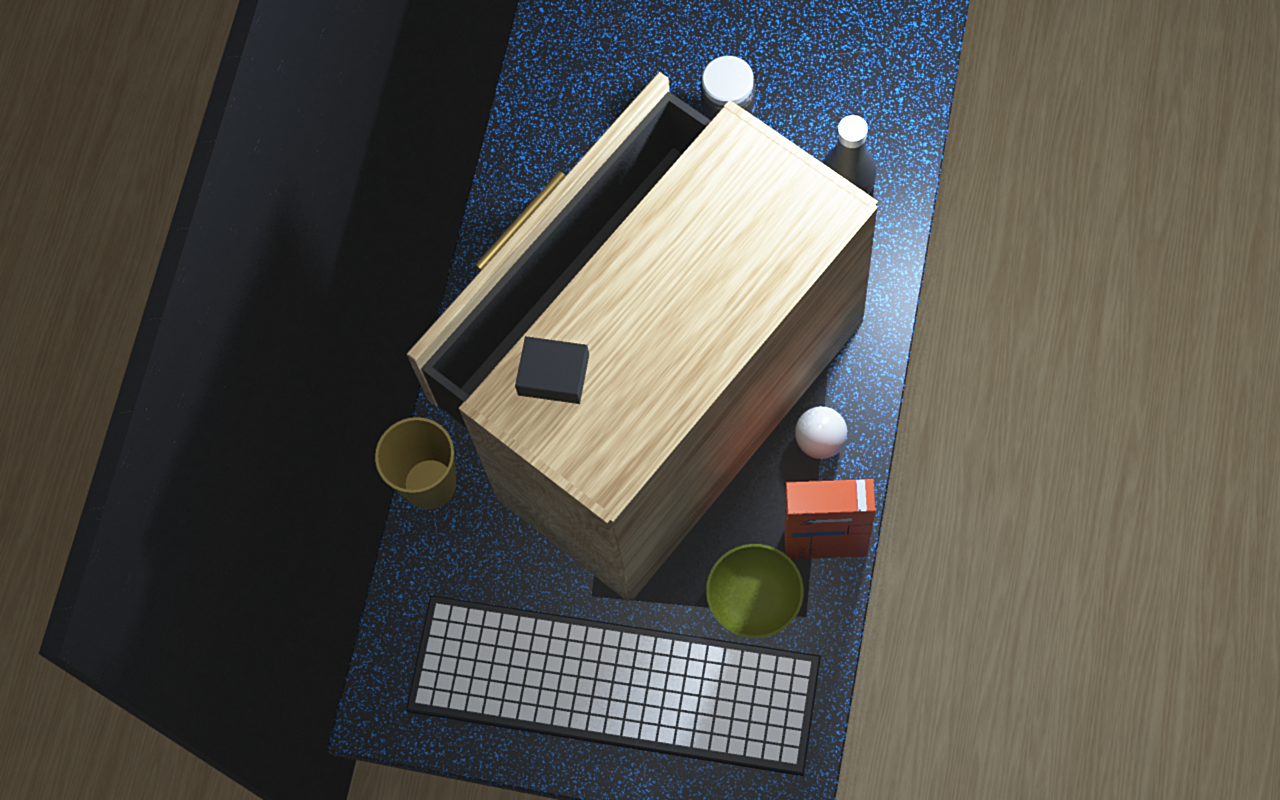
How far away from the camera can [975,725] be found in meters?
3.039

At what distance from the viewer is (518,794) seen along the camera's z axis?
3044 millimetres

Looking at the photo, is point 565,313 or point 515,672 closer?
point 565,313

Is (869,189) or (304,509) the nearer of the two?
(869,189)

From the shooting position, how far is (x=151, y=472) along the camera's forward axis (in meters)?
1.994

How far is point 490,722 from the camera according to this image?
213.5cm

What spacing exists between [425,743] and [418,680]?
0.068 metres

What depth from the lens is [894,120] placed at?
7.774 ft

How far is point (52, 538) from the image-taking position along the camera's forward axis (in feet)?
10.598

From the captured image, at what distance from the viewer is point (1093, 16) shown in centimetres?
344.8

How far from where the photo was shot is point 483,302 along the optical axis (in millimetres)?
2027

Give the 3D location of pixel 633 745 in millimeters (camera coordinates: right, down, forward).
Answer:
(-7, 369, 2117)

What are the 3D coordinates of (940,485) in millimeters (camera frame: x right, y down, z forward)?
(481, 137, 3174)

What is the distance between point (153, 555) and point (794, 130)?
902mm

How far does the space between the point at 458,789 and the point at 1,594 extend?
0.818 m

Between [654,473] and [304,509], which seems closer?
[654,473]

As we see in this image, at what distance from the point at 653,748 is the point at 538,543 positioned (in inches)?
10.49
